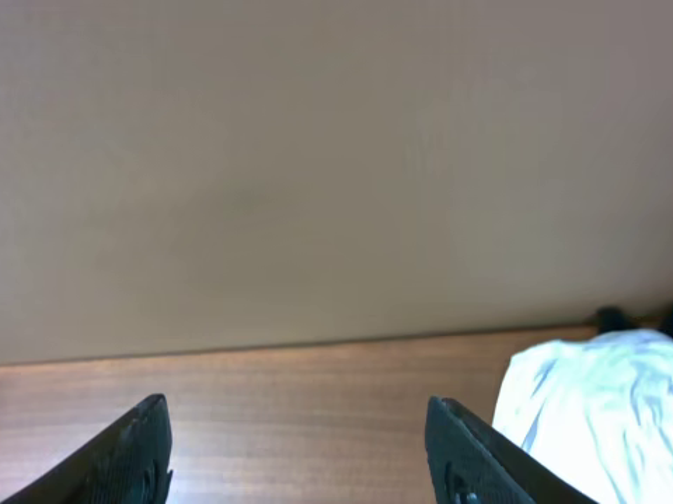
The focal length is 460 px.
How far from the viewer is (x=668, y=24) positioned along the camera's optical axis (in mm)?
250

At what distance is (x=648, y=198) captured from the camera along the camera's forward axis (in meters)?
0.366

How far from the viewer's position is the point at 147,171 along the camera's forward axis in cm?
34.6

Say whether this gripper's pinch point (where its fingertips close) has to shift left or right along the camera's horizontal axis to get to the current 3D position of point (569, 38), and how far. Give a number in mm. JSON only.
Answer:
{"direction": "right", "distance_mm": 134}

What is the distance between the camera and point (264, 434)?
1.743 ft

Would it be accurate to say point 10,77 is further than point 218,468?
No

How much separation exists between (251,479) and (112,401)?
0.798 feet

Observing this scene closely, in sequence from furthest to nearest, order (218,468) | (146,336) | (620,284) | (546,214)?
(146,336) > (218,468) > (620,284) > (546,214)

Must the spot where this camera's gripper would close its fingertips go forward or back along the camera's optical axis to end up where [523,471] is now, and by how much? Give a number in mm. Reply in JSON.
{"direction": "back", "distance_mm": 30}

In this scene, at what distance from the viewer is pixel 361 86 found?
0.922 feet

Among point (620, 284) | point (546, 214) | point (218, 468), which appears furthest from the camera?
point (218, 468)

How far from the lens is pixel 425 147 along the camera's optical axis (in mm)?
323

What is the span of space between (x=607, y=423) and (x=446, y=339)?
0.581ft

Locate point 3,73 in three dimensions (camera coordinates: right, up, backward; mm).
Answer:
(-214, 115, -276)

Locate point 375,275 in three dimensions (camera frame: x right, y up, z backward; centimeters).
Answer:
(3.8, -2.3, -46.0)

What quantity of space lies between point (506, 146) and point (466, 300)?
8.41 inches

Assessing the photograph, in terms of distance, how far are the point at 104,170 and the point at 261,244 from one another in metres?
0.147

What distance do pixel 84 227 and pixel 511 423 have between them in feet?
1.502

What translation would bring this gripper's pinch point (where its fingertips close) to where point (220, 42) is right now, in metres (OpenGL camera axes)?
(-0.061, 0.156, -0.163)

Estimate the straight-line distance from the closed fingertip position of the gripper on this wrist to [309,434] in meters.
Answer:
0.460

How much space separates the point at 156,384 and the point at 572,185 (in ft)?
1.797

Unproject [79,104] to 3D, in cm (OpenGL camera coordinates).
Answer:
(-17.4, 10.0, -29.4)

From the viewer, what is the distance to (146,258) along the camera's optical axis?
0.445 metres

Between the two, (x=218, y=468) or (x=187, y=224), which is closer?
(x=187, y=224)

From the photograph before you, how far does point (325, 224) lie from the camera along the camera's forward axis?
397mm

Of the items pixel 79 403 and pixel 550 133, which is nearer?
pixel 550 133

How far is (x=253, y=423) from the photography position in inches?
21.36
